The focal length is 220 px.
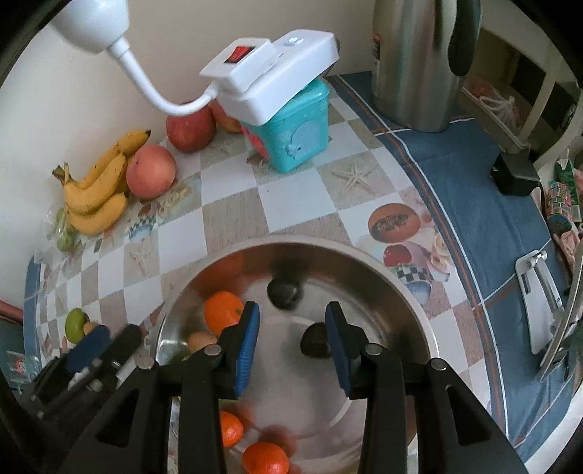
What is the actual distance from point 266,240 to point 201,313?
0.290 ft

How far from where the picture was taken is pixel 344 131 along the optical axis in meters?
0.238

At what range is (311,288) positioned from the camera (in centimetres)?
18.1

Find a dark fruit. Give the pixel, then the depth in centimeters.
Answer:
(314,339), 14.9 centimeters

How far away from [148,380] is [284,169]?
0.214 m

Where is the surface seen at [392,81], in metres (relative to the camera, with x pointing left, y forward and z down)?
(-0.126, 0.195, -0.208)

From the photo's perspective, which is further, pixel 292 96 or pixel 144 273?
pixel 144 273

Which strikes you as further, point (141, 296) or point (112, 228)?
point (112, 228)

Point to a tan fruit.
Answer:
[201, 341]

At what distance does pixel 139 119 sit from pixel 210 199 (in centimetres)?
22.5

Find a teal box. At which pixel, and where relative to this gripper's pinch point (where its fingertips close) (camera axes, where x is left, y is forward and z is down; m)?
(302,128), offset (-0.010, 0.053, -0.148)

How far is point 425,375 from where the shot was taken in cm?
6.0

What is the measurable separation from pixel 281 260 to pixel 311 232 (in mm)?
42

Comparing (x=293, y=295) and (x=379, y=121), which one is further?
(x=379, y=121)

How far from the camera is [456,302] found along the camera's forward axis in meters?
0.153

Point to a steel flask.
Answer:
(415, 62)

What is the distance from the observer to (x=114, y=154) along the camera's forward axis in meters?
0.229

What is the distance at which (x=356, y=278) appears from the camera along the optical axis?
16.1 centimetres

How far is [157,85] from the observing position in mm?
224

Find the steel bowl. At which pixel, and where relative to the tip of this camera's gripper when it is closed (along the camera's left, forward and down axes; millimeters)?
(397,288), offset (-73, 12, -10)

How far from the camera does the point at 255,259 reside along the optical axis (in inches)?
7.00

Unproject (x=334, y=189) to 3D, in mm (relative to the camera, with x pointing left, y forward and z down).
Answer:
(-43, 211, -60)
